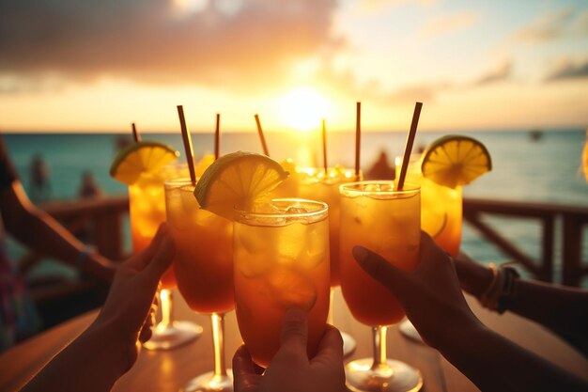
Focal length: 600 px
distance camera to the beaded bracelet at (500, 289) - 607 millimeters
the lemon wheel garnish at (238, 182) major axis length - 66 millimeters
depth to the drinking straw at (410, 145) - 493 millimeters
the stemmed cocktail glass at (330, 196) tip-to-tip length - 184 millimeters
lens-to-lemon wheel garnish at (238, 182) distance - 435 millimeters
